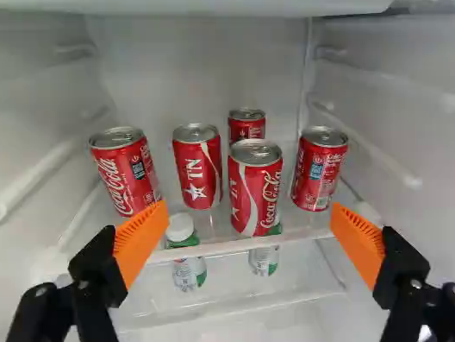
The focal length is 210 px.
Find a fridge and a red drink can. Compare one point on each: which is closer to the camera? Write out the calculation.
Fridge: at (391, 52), depth ~ 22.8 cm
Red drink can: at (246, 122), depth ~ 28.8 cm
Depths: 22.8 < 28.8
Closer to the camera: fridge
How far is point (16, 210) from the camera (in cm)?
18.6
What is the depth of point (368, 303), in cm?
31.6
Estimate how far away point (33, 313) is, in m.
0.086
